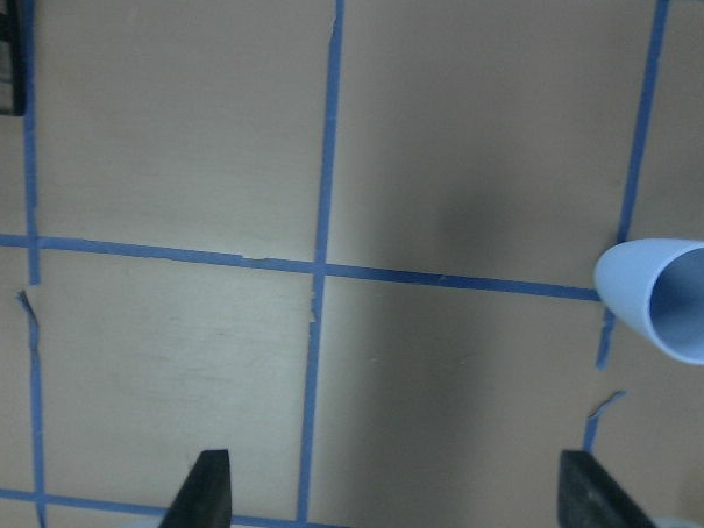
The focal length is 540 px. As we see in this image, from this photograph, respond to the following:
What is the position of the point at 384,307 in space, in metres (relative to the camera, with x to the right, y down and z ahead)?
(0.027, 0.036, 0.449)

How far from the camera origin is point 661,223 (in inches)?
16.51

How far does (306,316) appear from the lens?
456 mm

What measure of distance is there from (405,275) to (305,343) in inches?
4.10

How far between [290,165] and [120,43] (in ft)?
0.542

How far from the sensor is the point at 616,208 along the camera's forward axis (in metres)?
0.420

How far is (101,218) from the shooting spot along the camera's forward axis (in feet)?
1.493

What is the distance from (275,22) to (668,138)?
0.313 metres

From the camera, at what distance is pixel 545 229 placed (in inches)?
16.83

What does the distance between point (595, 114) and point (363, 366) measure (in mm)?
272

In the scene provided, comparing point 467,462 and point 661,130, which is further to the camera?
point 467,462

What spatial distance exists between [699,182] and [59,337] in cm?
54.6

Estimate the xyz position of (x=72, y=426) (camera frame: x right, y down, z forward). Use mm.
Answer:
(-257, 149, 492)

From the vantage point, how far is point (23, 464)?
19.83 inches

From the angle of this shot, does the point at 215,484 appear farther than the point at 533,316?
No

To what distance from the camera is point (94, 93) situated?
43.6cm

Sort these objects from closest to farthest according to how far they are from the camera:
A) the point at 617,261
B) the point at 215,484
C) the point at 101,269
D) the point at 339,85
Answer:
1. the point at 215,484
2. the point at 617,261
3. the point at 339,85
4. the point at 101,269

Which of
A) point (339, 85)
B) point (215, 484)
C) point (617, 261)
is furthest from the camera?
point (339, 85)

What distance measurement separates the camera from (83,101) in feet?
1.437

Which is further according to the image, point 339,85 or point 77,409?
point 77,409

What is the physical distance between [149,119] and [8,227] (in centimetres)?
16.0

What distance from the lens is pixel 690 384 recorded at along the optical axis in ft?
1.441

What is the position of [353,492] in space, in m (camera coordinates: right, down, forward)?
(0.001, 0.205, 0.481)
